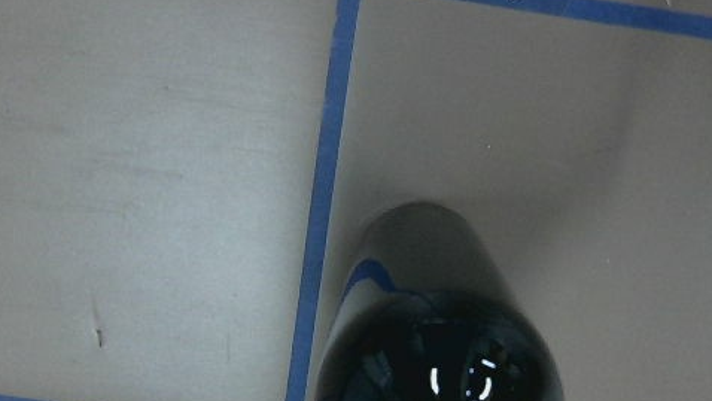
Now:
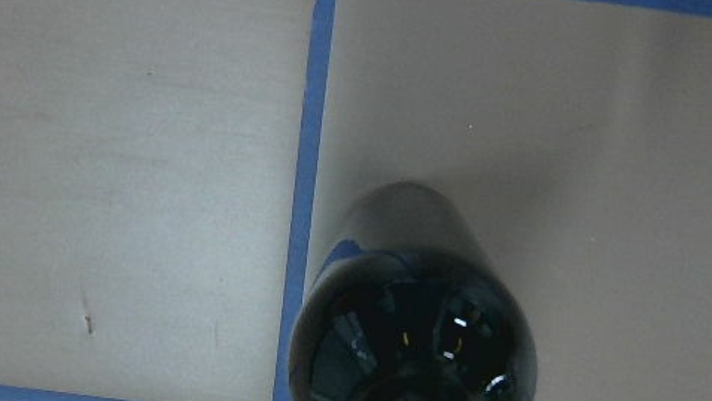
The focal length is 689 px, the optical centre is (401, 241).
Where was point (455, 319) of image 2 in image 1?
[482, 361]
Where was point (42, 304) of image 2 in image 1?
[53, 317]
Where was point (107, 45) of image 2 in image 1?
[125, 58]
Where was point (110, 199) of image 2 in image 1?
[124, 212]
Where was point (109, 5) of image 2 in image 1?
[127, 18]
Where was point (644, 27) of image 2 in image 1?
[665, 51]
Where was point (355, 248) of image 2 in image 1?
[382, 279]
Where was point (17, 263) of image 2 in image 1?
[28, 275]
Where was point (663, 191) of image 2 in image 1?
[679, 215]
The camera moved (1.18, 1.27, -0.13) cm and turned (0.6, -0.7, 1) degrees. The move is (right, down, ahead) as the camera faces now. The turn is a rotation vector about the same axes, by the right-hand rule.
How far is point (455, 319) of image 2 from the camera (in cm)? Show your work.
In image 1: (482, 361)
Lens distortion: small
Corrected for the turn = (482, 361) rotated by (-0.6, 0.7, -1) degrees = (493, 367)
Shift in y = 367 − 319 = 48 px
Pixels from centre = 367 − 241 = 126 px
Depth = (focal length × move down − pixels from centre × move ahead) ÷ shift = (689 × 1.27 − 126 × (-0.13)) ÷ 48 = (875.03 − (-16.38)) ÷ 48 = 891.41 ÷ 48 = 18.6 cm
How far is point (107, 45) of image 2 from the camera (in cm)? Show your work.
In image 1: (125, 58)
Lens distortion: small
Corrected for the turn = (125, 58) rotated by (-0.6, 0.7, -1) degrees = (132, 71)
Shift in y = 71 − 45 = 26 px
Pixels from centre = 71 − 241 = -170 px
Depth = (focal length × move down − pixels from centre × move ahead) ÷ shift = (689 × 1.27 − (-170) × (-0.13)) ÷ 26 = (875.03 − 22.1) ÷ 26 = 852.93 ÷ 26 = 32.8 cm
